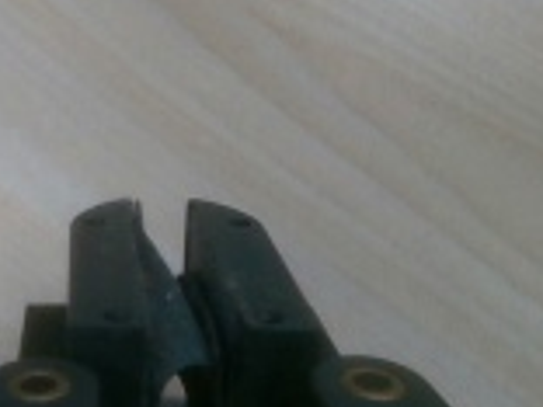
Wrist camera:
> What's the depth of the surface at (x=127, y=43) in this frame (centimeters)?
14.7 centimeters
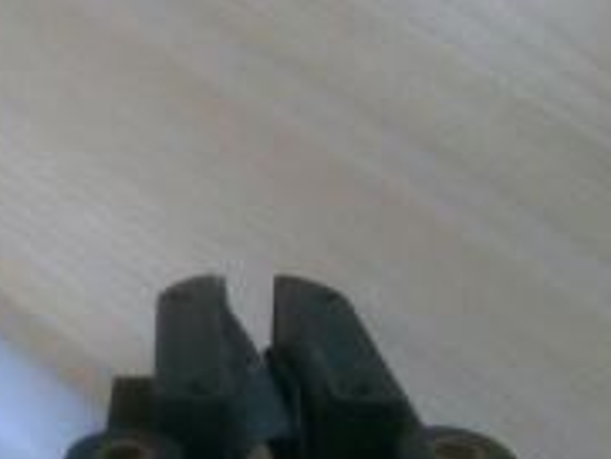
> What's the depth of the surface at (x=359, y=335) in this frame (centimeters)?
8.6 centimeters
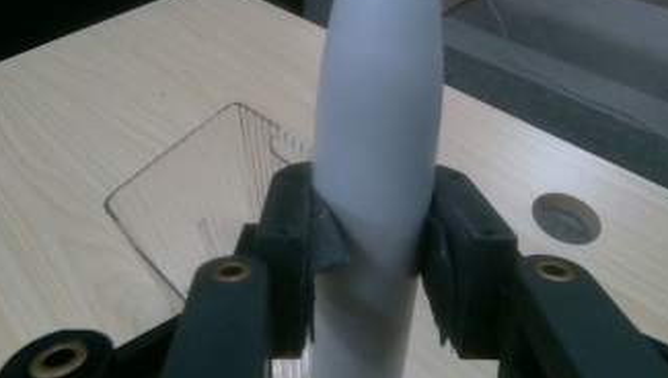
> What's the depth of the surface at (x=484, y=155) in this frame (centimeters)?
38.6 centimeters
